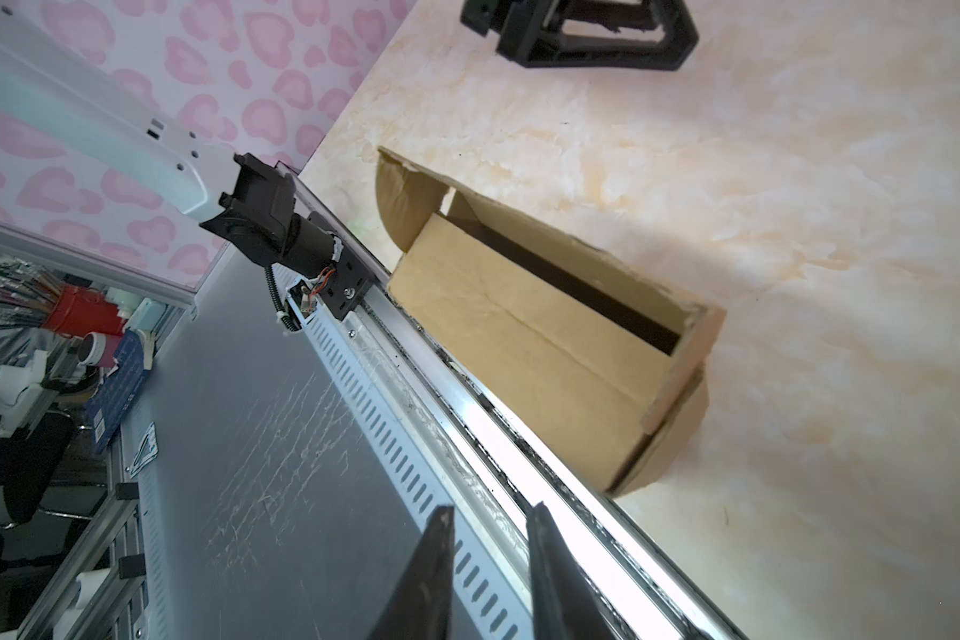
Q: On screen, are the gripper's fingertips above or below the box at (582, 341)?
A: below
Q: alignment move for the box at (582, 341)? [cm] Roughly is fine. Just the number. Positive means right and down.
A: (4, -2)
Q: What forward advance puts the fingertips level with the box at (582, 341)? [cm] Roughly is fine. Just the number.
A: 6
